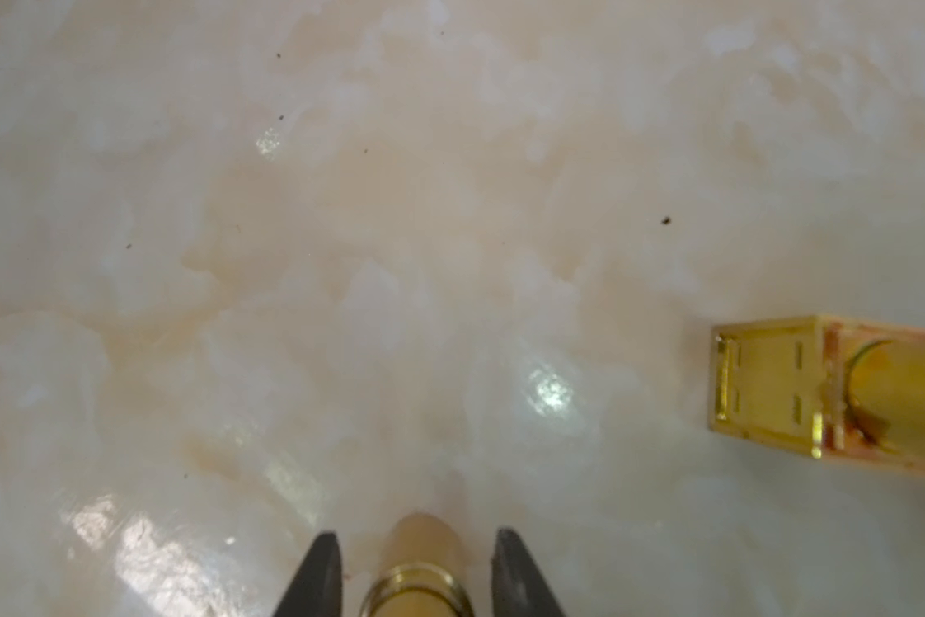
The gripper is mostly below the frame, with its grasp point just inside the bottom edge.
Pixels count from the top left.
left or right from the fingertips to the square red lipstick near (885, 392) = Right
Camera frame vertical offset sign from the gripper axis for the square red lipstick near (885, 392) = Up
